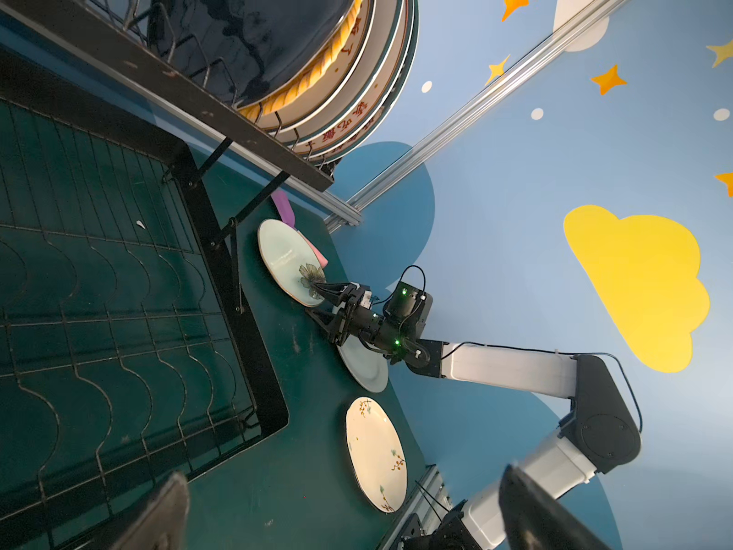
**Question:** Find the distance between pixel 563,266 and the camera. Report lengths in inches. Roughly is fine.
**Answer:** Somewhere near 30 inches.

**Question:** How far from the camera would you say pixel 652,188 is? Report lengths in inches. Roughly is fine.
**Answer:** That's 28 inches.

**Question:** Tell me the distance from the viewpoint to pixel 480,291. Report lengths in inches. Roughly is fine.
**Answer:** Somewhere near 32 inches.

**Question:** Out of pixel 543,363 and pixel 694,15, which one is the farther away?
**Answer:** pixel 694,15

